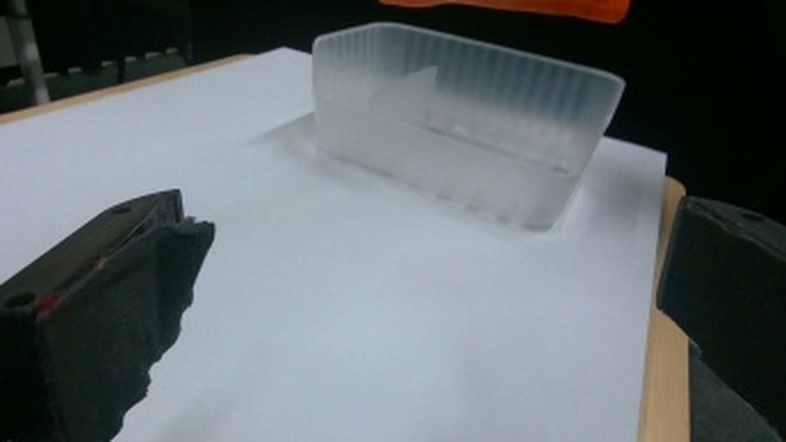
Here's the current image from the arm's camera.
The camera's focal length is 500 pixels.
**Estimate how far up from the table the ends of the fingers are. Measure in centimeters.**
Around 13.8 cm.

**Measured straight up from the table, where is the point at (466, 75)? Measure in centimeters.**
Around 6.4 cm.

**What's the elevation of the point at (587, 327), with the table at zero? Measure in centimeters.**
Around 0.0 cm.

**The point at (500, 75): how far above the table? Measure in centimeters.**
Around 7.2 cm.

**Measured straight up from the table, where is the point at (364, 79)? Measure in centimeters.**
Around 4.9 cm.

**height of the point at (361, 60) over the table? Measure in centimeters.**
Around 6.7 cm.

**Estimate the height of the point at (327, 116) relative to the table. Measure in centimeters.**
Around 3.7 cm.

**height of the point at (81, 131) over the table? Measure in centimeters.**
Around 0.0 cm.

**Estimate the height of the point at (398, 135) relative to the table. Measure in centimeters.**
Around 4.2 cm.

